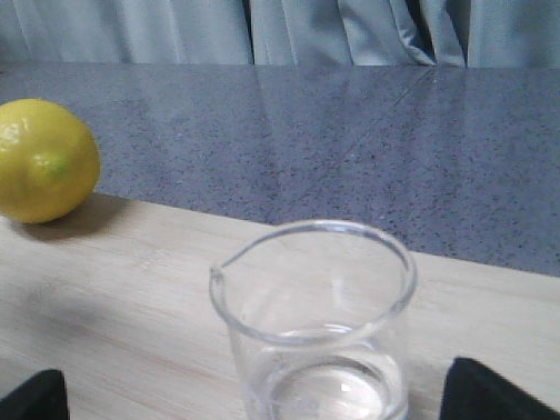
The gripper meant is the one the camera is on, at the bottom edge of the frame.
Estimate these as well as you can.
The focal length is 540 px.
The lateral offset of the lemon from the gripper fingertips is 107 mm left.
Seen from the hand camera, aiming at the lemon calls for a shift up.
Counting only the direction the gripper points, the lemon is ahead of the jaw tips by 163 mm.
